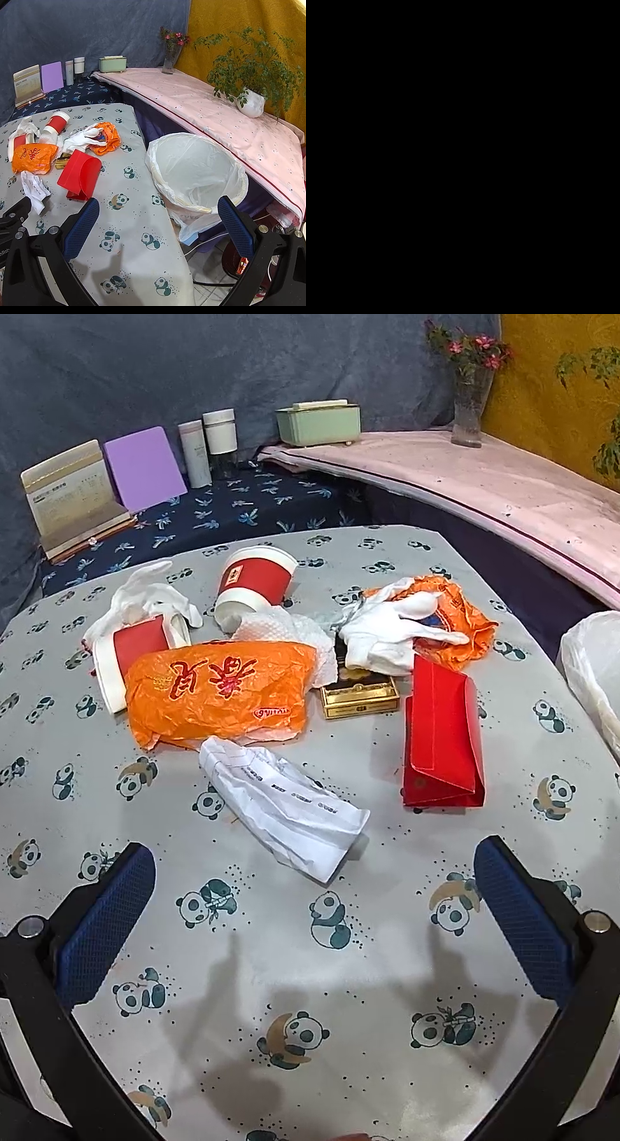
Using depth, how far is pixel (235, 77) from the lined trash bin seen at (196, 171)? Measure in cm.
=> 51.3cm
What's the distance between pixel (215, 140) and pixel (61, 158)? Measure in cm.
=> 42.2cm
Determine the distance from pixel (65, 193) to pixel (220, 157). Measure in cm.
=> 41.6cm
how far away is the lined trash bin seen at (196, 171) from the camera in this shot
Measure in cm.
=> 48.4cm
Measure pixel (106, 58) to pixel (60, 212), straight line. Measure in cm.
=> 98.8cm
I'd like the distance from the camera to pixel (106, 58). Measure in cm.
=> 82.1cm
Which of pixel (235, 77) and pixel (65, 193) is at the front, depth-wise?
=> pixel (65, 193)
